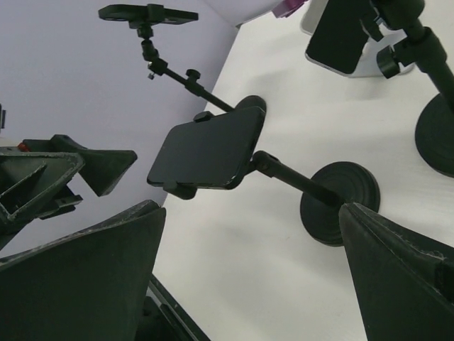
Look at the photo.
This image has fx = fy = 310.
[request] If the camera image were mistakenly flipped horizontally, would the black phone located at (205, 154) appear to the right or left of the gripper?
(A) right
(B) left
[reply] (A)
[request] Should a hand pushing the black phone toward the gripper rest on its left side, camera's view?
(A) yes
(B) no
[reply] (A)
